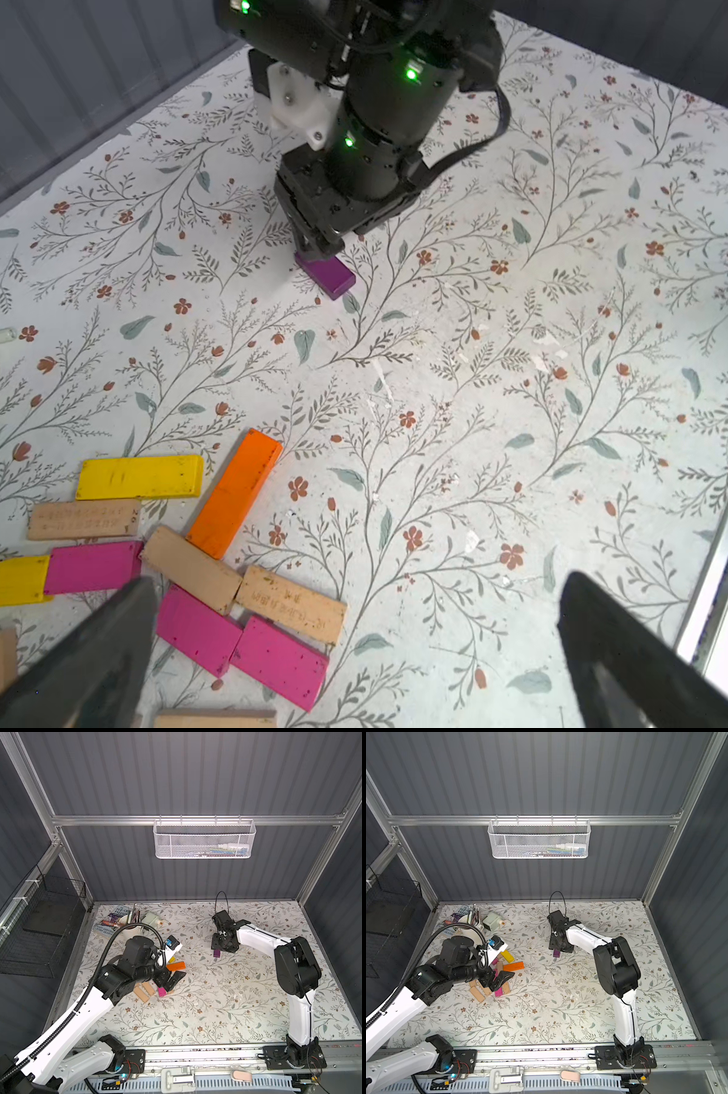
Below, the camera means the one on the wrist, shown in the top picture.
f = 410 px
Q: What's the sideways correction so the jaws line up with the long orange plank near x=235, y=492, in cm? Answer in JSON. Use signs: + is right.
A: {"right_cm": -8.9}
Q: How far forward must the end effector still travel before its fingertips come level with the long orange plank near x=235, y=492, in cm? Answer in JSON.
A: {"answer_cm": 17.3}
